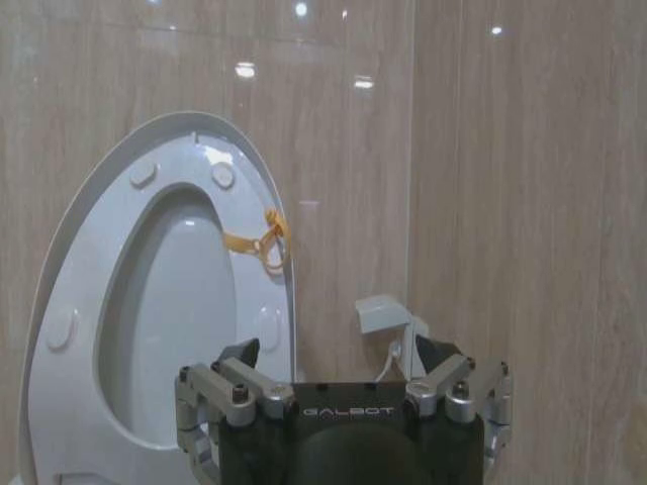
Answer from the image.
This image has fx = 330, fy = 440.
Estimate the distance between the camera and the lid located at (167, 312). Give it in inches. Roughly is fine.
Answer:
21 inches
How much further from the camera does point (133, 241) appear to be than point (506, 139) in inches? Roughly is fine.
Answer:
3 inches
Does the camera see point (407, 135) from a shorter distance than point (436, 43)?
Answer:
No
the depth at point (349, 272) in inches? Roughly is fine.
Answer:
33 inches
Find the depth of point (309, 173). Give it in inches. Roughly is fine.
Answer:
33 inches
